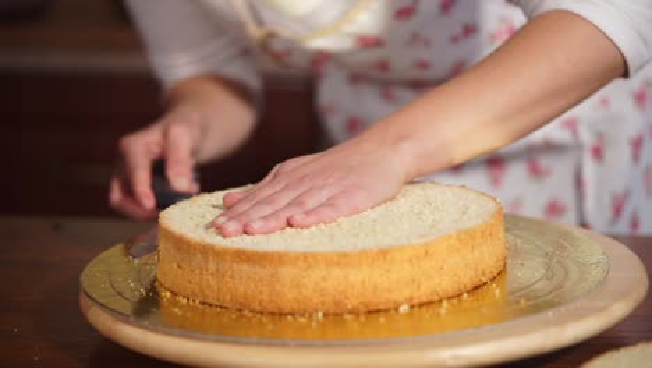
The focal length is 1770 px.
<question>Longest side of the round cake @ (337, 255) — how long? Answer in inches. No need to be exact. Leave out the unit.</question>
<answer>9</answer>
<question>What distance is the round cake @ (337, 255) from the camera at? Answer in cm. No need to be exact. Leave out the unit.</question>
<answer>119</answer>
